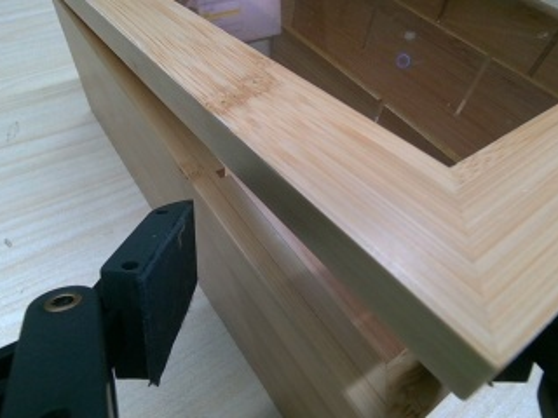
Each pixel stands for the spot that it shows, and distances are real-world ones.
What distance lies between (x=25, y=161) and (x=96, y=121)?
0.047 meters

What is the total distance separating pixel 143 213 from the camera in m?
0.194

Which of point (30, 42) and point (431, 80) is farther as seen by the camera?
point (30, 42)

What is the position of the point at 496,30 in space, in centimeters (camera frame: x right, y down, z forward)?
(13.1, -10.8, 22.8)

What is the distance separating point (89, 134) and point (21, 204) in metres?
0.058

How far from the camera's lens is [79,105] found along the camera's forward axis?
0.788 ft

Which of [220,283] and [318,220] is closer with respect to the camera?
[318,220]

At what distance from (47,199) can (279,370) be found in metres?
0.153

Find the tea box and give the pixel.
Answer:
(358, 183)

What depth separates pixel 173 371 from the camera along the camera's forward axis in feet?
0.489

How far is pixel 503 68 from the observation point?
0.171m

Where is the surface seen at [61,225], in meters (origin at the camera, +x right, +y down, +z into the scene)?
(-0.108, 0.008, 0.185)

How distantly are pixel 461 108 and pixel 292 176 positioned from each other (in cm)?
16.4

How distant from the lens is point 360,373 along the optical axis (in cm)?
8.1

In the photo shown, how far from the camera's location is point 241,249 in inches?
3.87

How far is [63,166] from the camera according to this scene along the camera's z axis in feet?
0.684

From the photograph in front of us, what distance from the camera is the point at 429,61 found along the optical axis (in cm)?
19.8

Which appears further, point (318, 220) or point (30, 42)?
point (30, 42)
